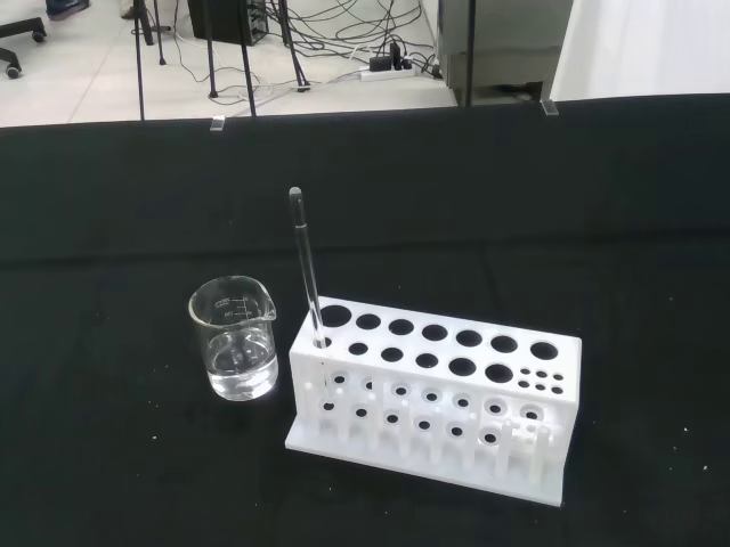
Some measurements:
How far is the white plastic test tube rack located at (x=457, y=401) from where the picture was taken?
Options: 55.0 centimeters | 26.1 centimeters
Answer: 55.0 centimeters
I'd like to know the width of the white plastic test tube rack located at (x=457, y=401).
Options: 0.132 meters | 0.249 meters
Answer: 0.132 meters
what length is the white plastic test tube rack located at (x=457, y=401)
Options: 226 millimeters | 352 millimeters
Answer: 226 millimeters
